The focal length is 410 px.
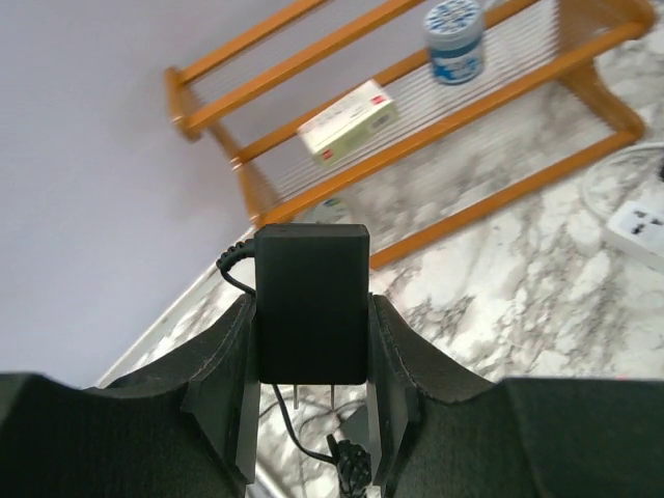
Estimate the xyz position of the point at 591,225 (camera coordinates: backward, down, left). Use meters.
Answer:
(-0.513, -0.036, -0.327)

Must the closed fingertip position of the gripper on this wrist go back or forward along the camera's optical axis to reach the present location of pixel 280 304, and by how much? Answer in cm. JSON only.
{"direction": "back", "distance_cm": 2.6}

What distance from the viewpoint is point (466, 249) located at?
557mm

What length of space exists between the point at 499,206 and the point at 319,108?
0.278 m

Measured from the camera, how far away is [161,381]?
71 mm

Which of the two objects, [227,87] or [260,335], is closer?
[260,335]

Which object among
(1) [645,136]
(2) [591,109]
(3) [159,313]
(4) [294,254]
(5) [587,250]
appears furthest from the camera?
(3) [159,313]

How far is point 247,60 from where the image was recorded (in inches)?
19.55

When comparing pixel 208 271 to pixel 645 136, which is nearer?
pixel 645 136

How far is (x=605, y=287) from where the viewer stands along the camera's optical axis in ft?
1.561

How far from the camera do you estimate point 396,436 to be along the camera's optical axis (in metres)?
0.071

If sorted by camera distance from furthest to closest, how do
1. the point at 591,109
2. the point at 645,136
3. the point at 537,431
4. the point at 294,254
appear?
the point at 591,109
the point at 645,136
the point at 294,254
the point at 537,431

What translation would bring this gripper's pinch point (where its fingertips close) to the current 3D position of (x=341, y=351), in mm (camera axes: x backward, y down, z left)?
(23, 11, -9)

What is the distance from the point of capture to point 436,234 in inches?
21.97

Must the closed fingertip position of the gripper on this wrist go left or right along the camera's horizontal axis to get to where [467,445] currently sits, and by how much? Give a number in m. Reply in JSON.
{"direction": "right", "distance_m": 0.021}

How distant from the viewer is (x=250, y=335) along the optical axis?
10.9 centimetres

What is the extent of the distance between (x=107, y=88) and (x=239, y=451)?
478 millimetres

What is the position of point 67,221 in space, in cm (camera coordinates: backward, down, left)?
(-50.1, -4.0, 33.3)

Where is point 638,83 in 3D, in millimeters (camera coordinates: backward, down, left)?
(-579, -245, -436)

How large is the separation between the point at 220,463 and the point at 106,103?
0.488 m

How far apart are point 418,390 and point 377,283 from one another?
520mm

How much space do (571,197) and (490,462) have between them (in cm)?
59.0

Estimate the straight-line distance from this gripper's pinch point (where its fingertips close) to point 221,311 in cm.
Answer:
54.0

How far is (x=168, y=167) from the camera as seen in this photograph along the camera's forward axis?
0.547m

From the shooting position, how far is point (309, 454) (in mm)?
502

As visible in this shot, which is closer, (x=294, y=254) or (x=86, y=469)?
(x=86, y=469)

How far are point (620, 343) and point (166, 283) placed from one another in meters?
0.636
